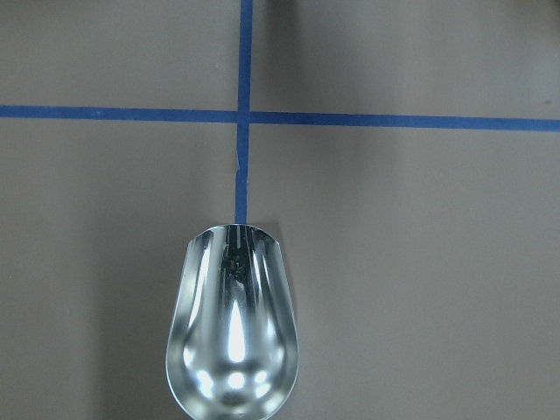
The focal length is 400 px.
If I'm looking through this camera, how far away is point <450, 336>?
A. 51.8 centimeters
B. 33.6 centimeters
B
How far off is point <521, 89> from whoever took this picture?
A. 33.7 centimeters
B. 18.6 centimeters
A
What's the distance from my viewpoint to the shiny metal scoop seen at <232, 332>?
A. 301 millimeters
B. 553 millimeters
A
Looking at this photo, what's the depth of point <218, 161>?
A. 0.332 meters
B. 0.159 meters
A
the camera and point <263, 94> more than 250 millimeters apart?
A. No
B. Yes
B
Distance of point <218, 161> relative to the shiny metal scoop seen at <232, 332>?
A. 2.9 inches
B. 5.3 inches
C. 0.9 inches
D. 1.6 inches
B
